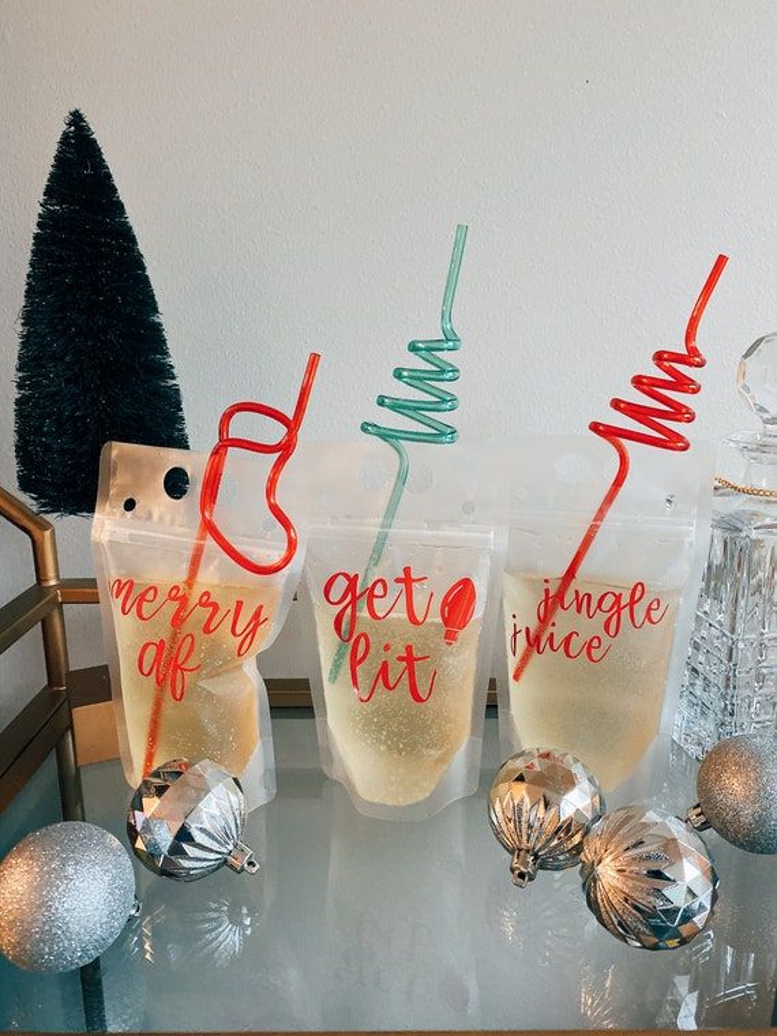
Q: From the camera, how far is the green curly straw at [419, 416]? Roughly is fine. Reply in plain English.
A: The camera is 831 mm from the green curly straw at [419, 416].
Q: From where this photo was taken, how far away is the clear drink pouch at [404, 620]? Roughly is fine. Reply in plain English.
A: It's roughly 829 mm from the lens.
Q: Estimate how far from the lens the black bottle brush christmas tree at [86, 336] is. Roughly is fine. Reply in plain English.
A: 858 mm, roughly.
Q: So how far away from us is the red swirl straw at [635, 435] in this picture? Roughly is fine. Reply in plain English.
A: Roughly 819 mm.
Q: If you measured straight from the clear drink pouch at [404, 620] to the green curly straw at [419, 416] with a ruler, what would you get? Roughly is fine. Reply in plain English.
A: Straight line: 122 mm.
Q: how far away is the red swirl straw at [635, 435] from the black bottle brush christmas tree at [86, 336]
Roughly is fine. Reply in plain English.
A: Straight line: 339 mm.
Q: With the surface at [743, 825] as zero, what's the depth of the surface at [77, 49]? Roughly is fine. Reply in plain English.
A: Close to 133 mm.
